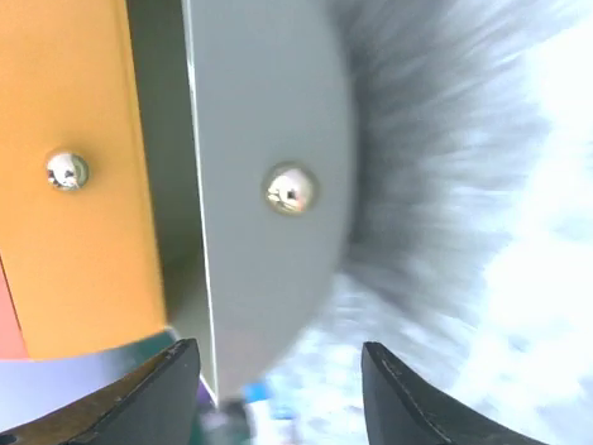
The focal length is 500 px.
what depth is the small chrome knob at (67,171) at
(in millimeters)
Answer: Roughly 235 mm from the viewpoint.
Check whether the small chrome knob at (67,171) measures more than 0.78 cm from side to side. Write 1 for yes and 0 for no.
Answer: 1
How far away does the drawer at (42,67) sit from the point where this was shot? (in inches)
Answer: Roughly 8.7 in from the viewpoint.
